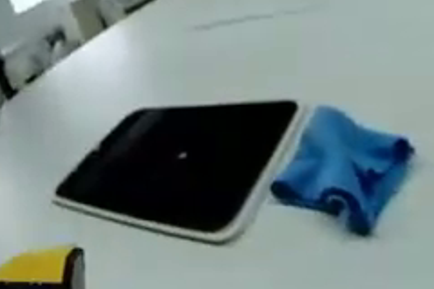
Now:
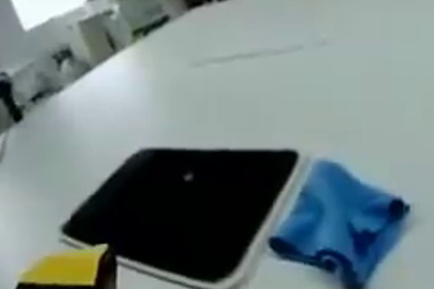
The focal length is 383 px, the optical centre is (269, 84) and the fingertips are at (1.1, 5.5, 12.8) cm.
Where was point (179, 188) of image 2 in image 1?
[176, 145]
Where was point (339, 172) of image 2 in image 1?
[340, 117]
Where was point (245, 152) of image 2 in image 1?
[242, 105]
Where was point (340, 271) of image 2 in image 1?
[346, 213]
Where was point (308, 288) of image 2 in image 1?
[311, 232]
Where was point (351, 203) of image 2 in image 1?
[354, 145]
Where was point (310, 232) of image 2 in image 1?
[312, 176]
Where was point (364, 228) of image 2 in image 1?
[369, 168]
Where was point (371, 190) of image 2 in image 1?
[374, 133]
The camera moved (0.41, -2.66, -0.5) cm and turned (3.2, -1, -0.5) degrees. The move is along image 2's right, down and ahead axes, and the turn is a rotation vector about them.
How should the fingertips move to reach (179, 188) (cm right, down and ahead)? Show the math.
In image 1: (176, 145)
Lens distortion: too large to triangulate
Depth ≈ 35.6 cm
Right of the camera ≈ -8.7 cm
Down from the camera ≈ 10.2 cm
From the fingertips = (right, down, depth) - fingertips = (-8.7, 10.2, 35.6) - (1.1, 5.5, 12.8) = (-9.8, 4.7, 22.8) cm
Between the fingers? no
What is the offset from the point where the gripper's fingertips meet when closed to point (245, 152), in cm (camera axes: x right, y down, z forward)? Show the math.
In image 1: (242, 105)
Lens distortion: small
Corrected for the turn = (242, 105) rotated by (-3.2, 1, 0.5) degrees = (248, 126)
Disparity in y = 126 - 152 = -26 px
Pixels from centre = 126 - 84 = 42 px
Depth = (focal length × move down - pixels from centre × move ahead) / disparity = (383 × (-2.66) - 42 × (-0.5)) / (-26) = (-1018.78 - (-21)) / (-26) = -997.78 / (-26) = 38.4 cm
Right of the camera = (x - centre x) × depth / focal length = (245 - 269) × 38.4 / 383 = -2.4 cm
Down from the camera = (y - centre y) × depth / focal length = (152 - 84) × 38.4 / 383 = 6.8 cm
From the fingertips = (right, down, depth) - fingertips = (-2.4, 6.8, 38.4) - (1.1, 5.5, 12.8) = (-3.5, 1.3, 25.6) cm
Between the fingers? no
